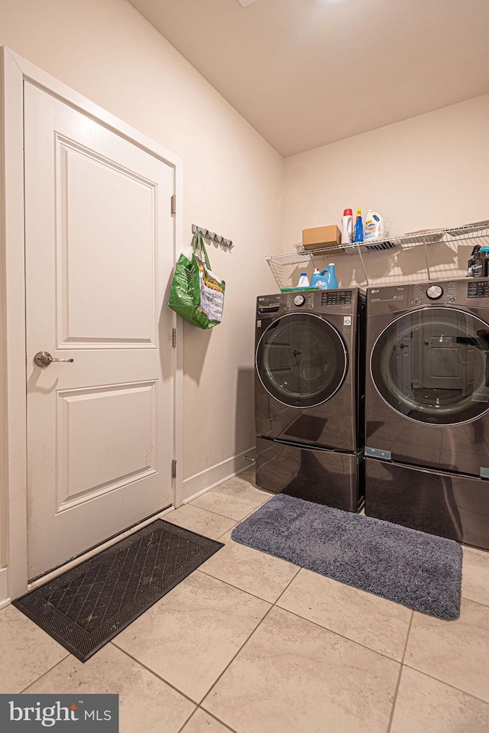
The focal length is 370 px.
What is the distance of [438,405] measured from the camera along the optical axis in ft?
5.83

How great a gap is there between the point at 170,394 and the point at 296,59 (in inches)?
79.6

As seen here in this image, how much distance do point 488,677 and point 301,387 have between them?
1400 millimetres

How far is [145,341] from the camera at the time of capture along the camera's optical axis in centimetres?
189

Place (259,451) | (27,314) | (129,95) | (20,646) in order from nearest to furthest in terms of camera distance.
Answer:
(20,646) < (27,314) < (129,95) < (259,451)

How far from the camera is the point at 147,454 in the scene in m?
1.92

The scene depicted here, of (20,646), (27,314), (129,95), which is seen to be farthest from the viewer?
(129,95)

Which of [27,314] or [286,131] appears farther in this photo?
[286,131]

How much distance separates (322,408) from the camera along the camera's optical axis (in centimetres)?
207

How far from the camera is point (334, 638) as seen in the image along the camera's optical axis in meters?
1.18

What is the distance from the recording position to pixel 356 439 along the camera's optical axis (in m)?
2.00

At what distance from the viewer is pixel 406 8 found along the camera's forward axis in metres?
1.75

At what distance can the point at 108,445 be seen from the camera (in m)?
1.73

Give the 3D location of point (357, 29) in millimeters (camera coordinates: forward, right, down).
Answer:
(1866, 574, -1715)

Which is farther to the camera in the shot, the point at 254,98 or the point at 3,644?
the point at 254,98

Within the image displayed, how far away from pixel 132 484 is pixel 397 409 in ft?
4.57

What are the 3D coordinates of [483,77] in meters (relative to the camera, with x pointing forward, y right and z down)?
(2.19, 1.42, -1.72)

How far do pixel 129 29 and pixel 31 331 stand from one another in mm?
1529

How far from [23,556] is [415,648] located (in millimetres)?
1388

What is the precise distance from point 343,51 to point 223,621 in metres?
2.78

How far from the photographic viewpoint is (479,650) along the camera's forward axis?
114cm

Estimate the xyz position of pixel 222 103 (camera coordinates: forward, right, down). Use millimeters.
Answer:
(2389, -142, -1712)
